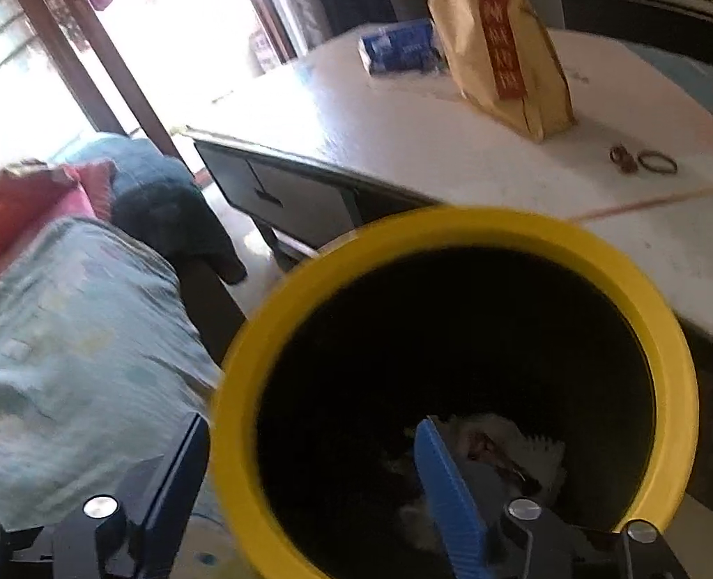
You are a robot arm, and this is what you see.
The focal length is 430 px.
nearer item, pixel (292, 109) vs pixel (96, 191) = pixel (96, 191)
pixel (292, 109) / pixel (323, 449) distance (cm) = 70.1
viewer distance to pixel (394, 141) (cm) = 57.3
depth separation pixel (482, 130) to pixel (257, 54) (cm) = 201.8
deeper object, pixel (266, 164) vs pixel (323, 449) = pixel (266, 164)
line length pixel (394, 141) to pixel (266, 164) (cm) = 27.2
